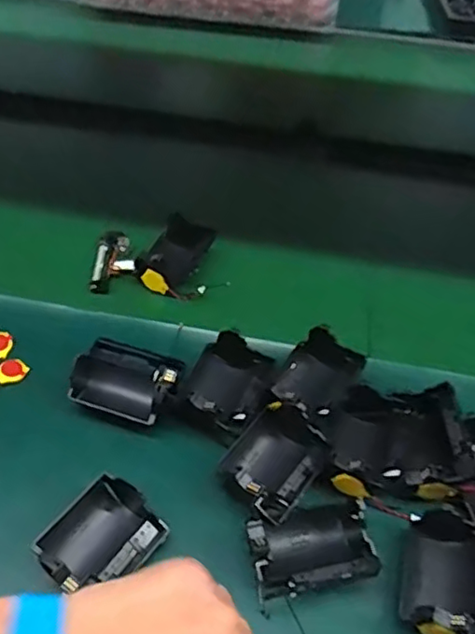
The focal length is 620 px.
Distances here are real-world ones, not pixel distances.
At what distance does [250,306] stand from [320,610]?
0.243 m

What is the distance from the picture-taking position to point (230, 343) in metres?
0.460

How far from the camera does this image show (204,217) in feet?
2.757

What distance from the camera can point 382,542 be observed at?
0.388 m

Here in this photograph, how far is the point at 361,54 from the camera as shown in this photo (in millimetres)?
965

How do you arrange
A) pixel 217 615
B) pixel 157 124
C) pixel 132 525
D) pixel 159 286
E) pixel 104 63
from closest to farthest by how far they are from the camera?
pixel 217 615 < pixel 132 525 < pixel 159 286 < pixel 157 124 < pixel 104 63

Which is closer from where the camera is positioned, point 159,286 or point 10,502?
point 10,502

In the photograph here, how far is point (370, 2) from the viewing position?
3.973 feet

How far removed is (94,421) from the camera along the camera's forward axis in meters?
0.422

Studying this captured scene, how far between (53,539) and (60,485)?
0.169 feet

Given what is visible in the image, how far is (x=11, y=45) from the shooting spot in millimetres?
1022

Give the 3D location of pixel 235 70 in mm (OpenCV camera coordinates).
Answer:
(-7, -470, 1246)

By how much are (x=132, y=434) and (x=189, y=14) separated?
70.9cm

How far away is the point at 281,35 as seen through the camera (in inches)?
36.64

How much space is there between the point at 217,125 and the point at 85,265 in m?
0.301

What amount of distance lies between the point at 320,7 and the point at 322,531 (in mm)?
748

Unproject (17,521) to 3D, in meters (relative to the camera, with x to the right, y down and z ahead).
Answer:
(-0.140, 0.130, 0.373)

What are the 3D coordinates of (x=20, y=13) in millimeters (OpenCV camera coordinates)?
(-338, -468, 984)

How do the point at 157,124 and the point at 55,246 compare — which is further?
the point at 157,124

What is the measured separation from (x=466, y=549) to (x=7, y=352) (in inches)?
13.63

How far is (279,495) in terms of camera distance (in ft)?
1.286

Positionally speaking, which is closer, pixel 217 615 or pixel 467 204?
pixel 217 615

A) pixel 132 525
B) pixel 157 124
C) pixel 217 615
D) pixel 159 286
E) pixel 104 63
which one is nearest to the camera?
pixel 217 615
